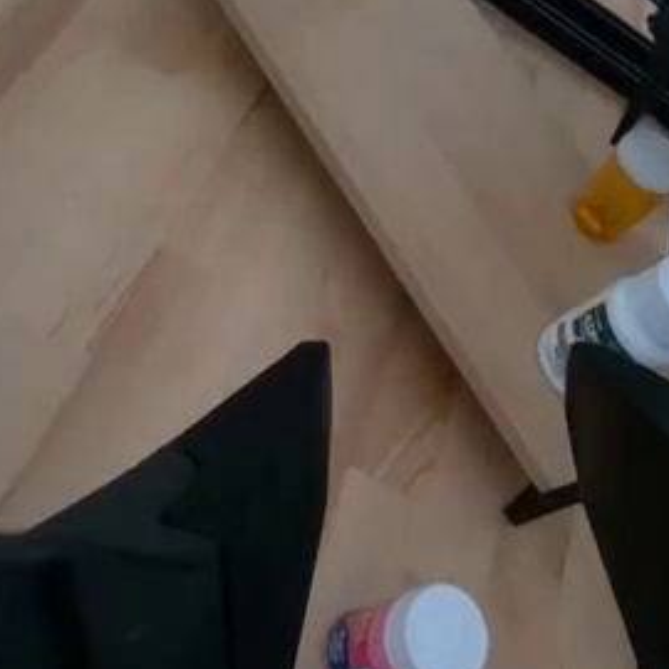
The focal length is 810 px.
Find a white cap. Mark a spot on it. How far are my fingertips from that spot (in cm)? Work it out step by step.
Where the fingertips would meet: at (458, 386), depth ≈ 11.0 cm
White cap: at (437, 638), depth ≈ 31.1 cm
Ahead = object depth - fingertip depth = 31.1 - 11.0 = 20.1 cm
Right of the fingertips ≈ 1.1 cm
Down from the fingertips ≈ 13.3 cm
Distance = √(ahead² + right² + down²) = √(20.1² + 1.1² + 13.3²) = 24.1 cm
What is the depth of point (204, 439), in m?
0.075
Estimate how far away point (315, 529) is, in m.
0.094
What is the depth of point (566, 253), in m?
0.507
